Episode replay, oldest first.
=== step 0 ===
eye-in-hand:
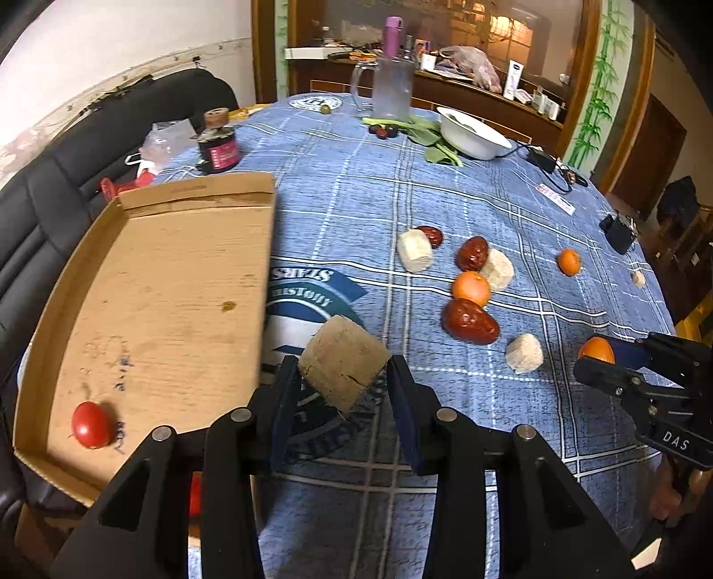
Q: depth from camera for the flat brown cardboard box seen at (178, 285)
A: 8 inches, roughly.
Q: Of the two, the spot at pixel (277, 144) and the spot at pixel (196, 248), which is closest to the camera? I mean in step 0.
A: the spot at pixel (196, 248)
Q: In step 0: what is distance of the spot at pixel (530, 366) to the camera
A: Close to 6 inches.
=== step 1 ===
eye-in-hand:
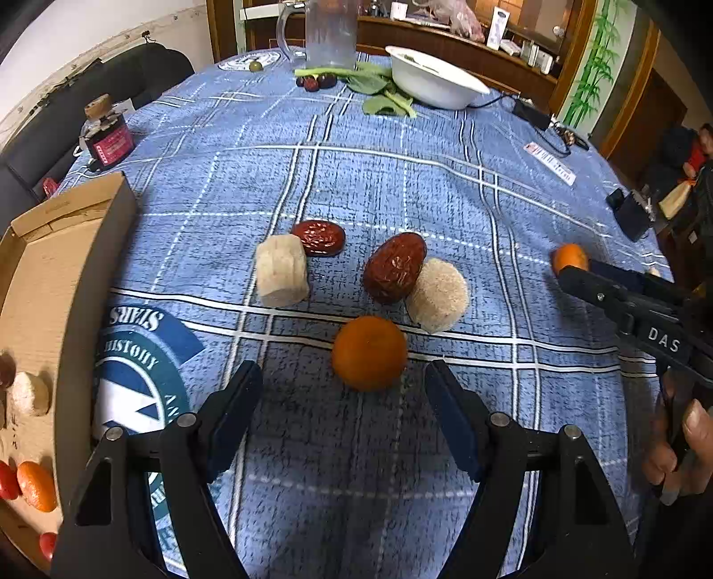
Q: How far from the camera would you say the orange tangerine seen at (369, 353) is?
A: About 4 inches.
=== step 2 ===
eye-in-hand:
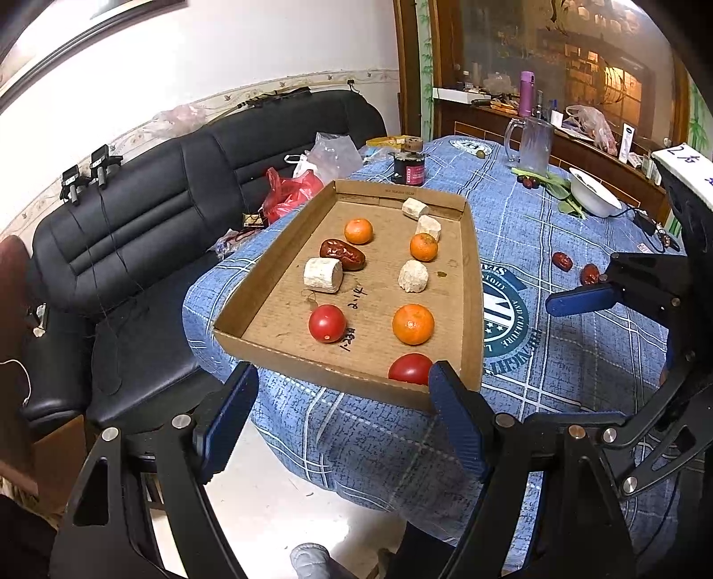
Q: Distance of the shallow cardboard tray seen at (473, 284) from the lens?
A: Estimated at 10 inches.
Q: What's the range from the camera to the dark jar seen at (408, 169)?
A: I'd say 17 inches.
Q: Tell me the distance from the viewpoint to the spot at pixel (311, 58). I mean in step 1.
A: Roughly 12 inches from the viewpoint.
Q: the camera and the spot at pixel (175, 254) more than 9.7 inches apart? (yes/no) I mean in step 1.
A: no
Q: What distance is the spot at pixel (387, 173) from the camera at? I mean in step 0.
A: About 13 inches.
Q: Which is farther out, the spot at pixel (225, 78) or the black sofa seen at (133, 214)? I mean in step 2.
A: The spot at pixel (225, 78) is further away.
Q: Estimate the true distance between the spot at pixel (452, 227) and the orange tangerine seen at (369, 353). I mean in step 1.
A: About 5 inches, straight-line.
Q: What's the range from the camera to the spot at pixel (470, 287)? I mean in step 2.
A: Somewhere near 10 inches.
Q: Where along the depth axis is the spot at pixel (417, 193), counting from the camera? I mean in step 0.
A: 12 inches or so.
